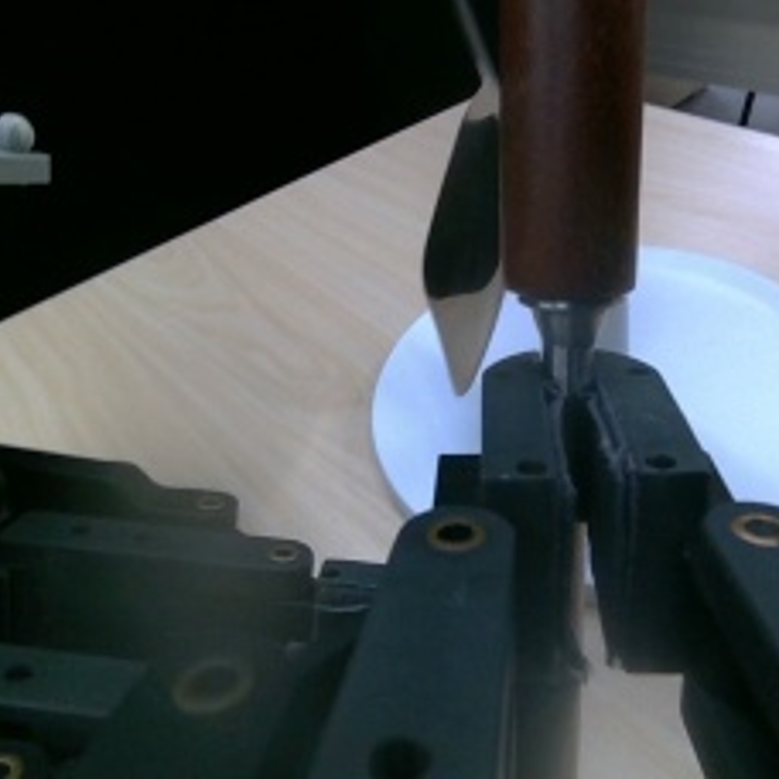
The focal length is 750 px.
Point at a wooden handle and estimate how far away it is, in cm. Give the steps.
Location: (572, 1)
Opposite edges: (502, 127), (639, 132)
Span in pixels = √((639 − 502)² + (132 − 127)²) = 137 px
Actual span ≈ 1.7 cm
Depth = focal length × actual span / span in pixels = 750 × 1.7 / 137 = 9.3 cm
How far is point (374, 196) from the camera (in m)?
0.513
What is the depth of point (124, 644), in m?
0.116
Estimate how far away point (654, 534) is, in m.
0.077
